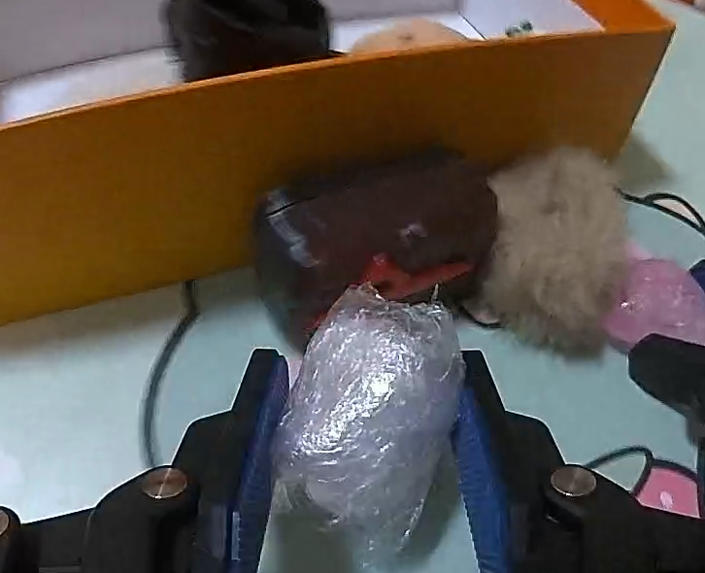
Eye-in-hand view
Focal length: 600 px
> how far is the surface at 581,66 from the surface at 408,137 in real life
[A] 19.3 centimeters [B] 5.6 centimeters [C] 8.4 centimeters [D] 12.8 centimeters
B
> If you measured straight from the surface at 389,396 to the surface at 139,98 with a ruler, what would you get?
[A] 18.3 centimeters [B] 7.5 centimeters [C] 11.7 centimeters
B
> Looking at this photo, what's the depth of the surface at 139,98?
[A] 18.4 centimeters [B] 11.0 centimeters
B
> So how far away from us is the surface at 408,137 in this picture?
[A] 30.6 centimeters [B] 63.0 centimeters [C] 14.8 centimeters
C
> how much behind the surface at 565,490 is the surface at 418,34
[A] 21.1 centimeters [B] 12.1 centimeters [C] 36.9 centimeters
B
> Let me know the depth of the surface at 389,396.
[A] 21.4 centimeters [B] 2.5 centimeters [C] 5.1 centimeters [D] 10.5 centimeters
D
